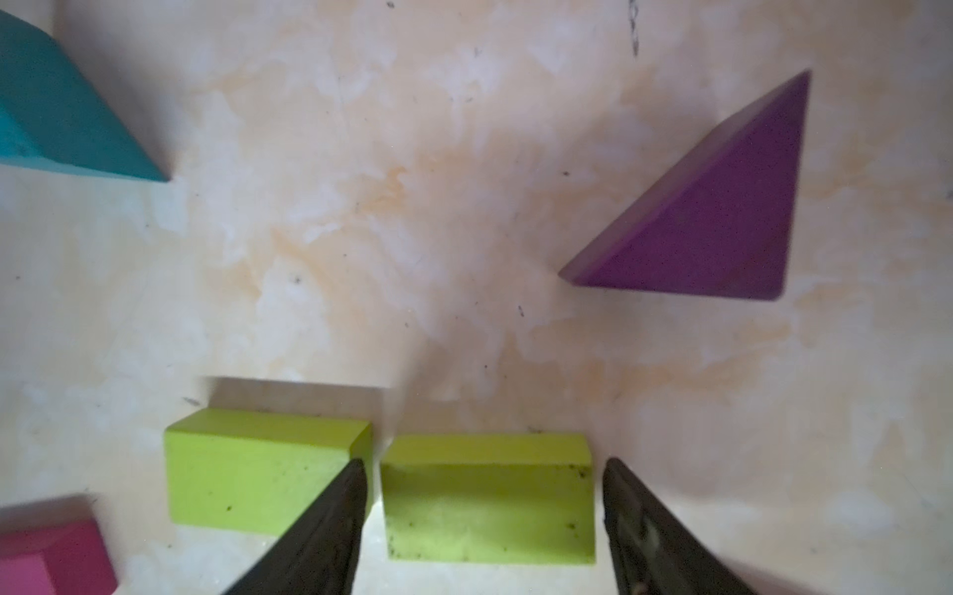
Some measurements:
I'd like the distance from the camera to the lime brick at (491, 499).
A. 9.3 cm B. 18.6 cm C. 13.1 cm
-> A
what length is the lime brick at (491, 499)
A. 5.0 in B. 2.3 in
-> B
